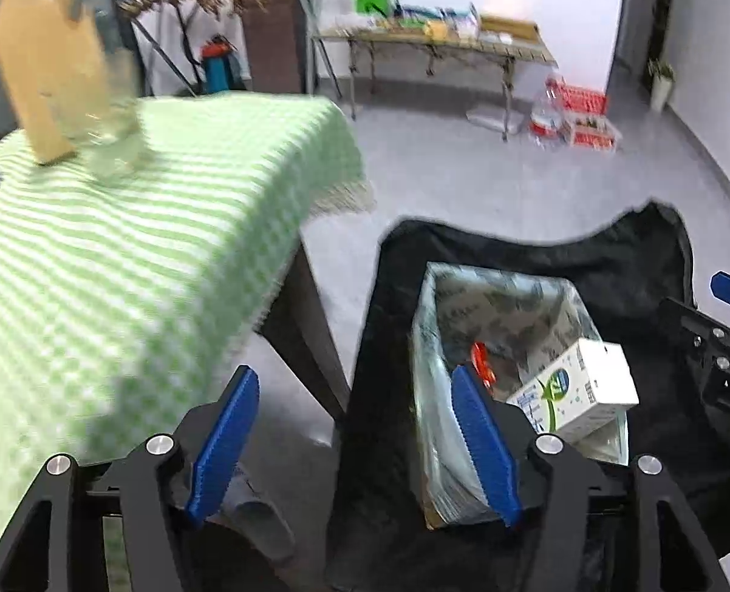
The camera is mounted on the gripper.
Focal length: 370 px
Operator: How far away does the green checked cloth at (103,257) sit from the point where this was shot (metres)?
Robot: 0.201 metres from the camera.
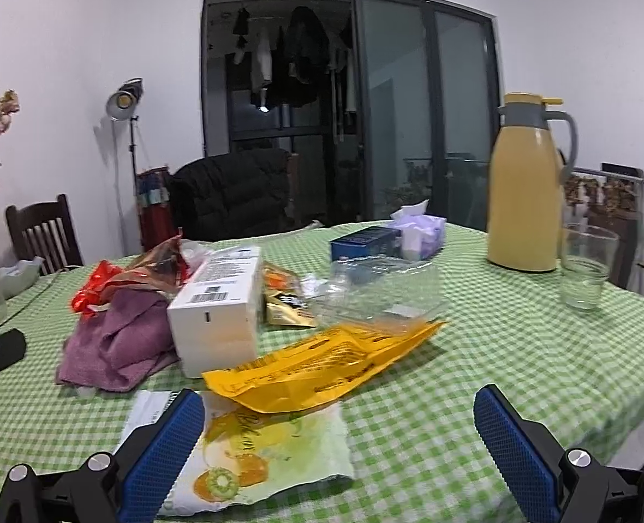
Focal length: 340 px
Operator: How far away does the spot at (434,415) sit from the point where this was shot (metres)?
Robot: 0.211 metres from the camera.
